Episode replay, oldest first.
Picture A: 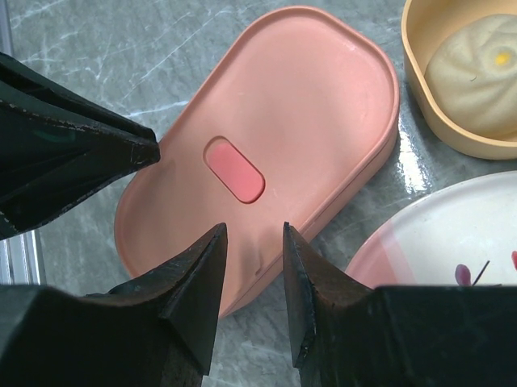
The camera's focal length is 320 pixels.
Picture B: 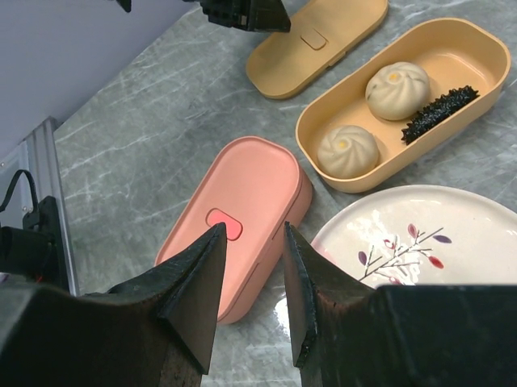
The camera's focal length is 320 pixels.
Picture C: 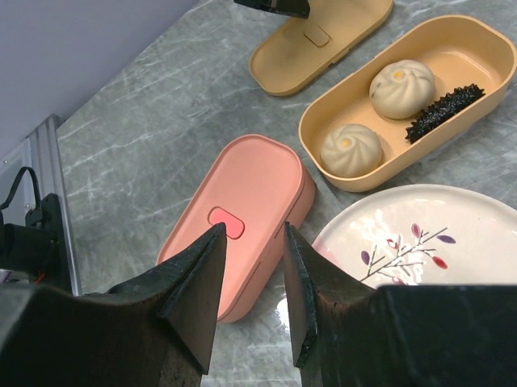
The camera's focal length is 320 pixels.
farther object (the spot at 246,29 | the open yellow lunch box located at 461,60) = spot at 246,29
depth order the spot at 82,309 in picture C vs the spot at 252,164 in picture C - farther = spot at 252,164 in picture C
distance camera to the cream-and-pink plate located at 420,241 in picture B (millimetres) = 273
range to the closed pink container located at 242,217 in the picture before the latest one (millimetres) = 307
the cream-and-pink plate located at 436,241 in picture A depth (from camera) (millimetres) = 171
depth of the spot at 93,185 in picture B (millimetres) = 501
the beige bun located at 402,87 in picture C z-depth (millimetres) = 293
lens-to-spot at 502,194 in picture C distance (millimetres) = 264
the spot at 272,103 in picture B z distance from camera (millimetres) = 404
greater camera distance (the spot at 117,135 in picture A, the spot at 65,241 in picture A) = spot at 65,241 in picture A
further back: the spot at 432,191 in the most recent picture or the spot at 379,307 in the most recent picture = spot at 432,191 in the most recent picture
